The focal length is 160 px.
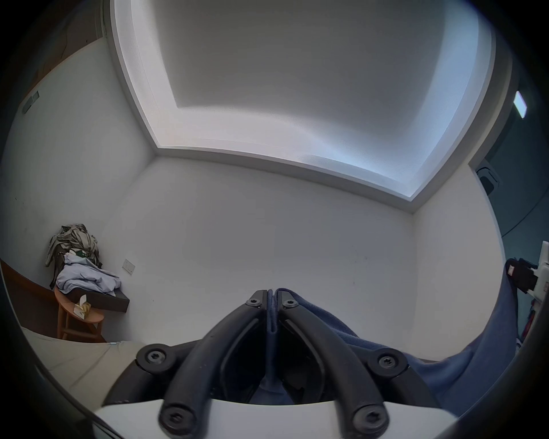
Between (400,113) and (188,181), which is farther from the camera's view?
(188,181)

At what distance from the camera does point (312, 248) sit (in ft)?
3.829

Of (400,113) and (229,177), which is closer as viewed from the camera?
(400,113)

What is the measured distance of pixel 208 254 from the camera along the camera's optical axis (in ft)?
3.749

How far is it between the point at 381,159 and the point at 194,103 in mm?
1995

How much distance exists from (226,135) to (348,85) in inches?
50.84

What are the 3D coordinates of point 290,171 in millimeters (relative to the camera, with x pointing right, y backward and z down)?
(147, -1467, -455)

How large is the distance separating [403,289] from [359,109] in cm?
148.5

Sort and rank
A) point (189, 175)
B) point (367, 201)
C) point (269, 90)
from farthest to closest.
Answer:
point (189, 175), point (367, 201), point (269, 90)

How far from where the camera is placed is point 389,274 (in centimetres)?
104.0

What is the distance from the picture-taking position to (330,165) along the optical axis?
1460 millimetres

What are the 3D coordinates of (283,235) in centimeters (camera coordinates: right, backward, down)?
(6.3, -121.7, 11.4)

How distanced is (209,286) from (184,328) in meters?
0.382

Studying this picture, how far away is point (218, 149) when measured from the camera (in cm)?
152.3

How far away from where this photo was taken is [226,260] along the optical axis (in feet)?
3.686

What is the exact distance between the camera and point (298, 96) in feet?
3.505

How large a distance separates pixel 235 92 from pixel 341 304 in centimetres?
192.4

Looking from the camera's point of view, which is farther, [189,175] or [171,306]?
[189,175]

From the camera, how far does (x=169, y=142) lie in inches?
66.09

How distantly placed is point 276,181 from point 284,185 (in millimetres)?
92

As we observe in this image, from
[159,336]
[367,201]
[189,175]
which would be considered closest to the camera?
[159,336]

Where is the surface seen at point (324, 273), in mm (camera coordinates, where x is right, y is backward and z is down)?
(351, -1075, 371)

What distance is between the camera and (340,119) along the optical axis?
1126 millimetres
